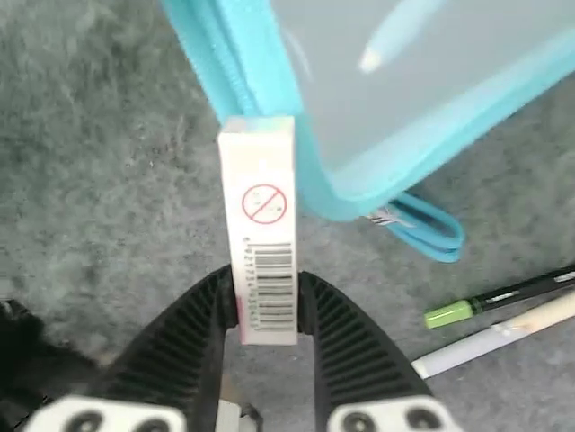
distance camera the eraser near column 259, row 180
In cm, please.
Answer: approx. 10.0 centimetres
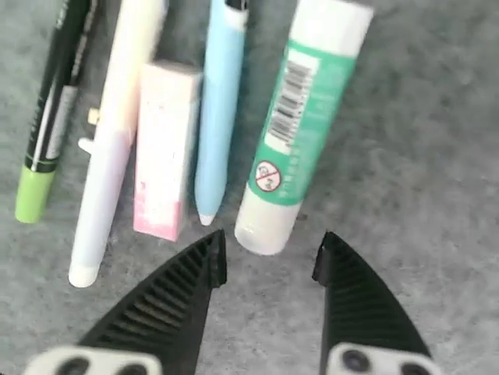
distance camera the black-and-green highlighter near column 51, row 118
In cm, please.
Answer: approx. 11.6 centimetres
